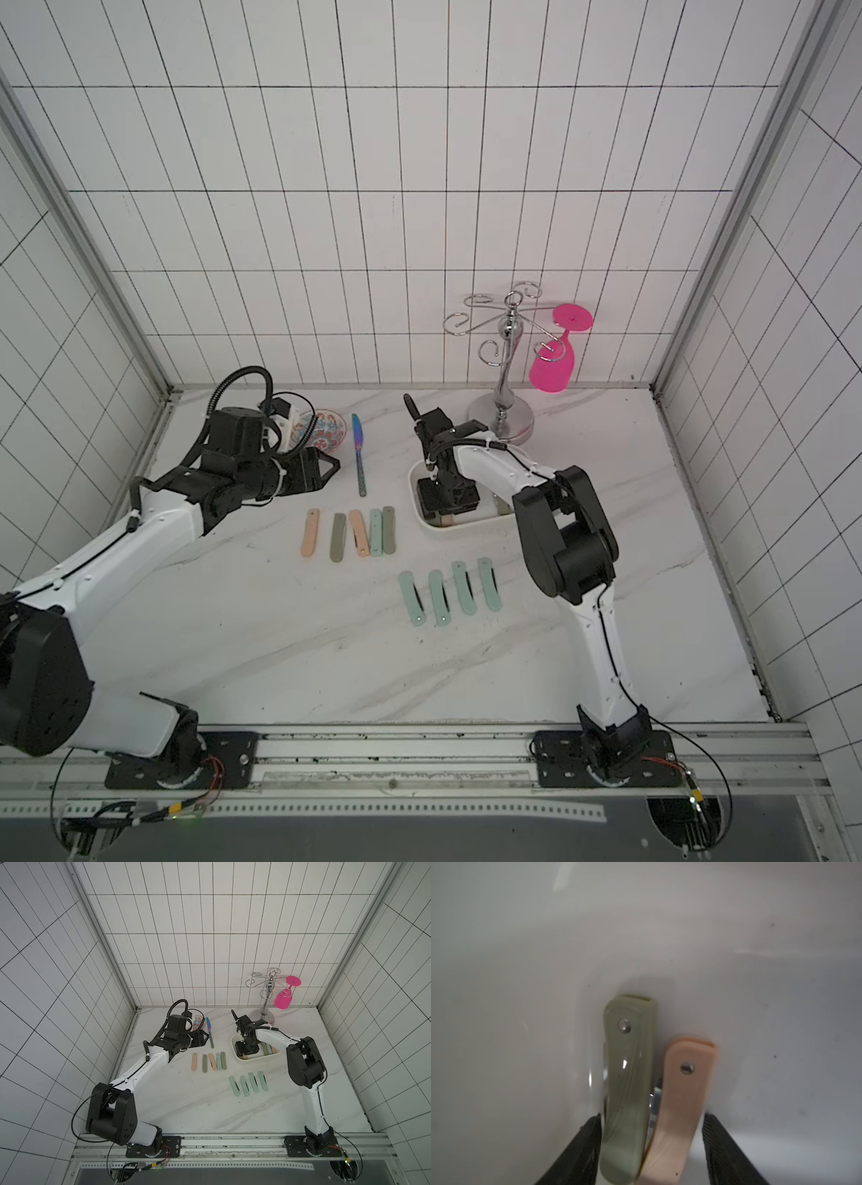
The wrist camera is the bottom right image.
Prompt: How far does the arm still need to advance before the fingertips are even with the white rounded plastic storage box at (795, 983)? Measure in cm.
Response: roughly 1.0 cm

Prompt: Side offset from my fingertips to the white rounded plastic storage box at (795, 983)? Measure in cm.
Response: right: 5.6 cm

Prompt: depth of the sage-green folding fruit knife at (626, 1085)
Measure in cm.
Response: roughly 8.2 cm

Prompt: Which way and how far, horizontally and vertically, to line the fingers up with the sage-green folding fruit knife at (626, 1085)? Measure in cm.
Response: left: 1.2 cm; up: 2.8 cm

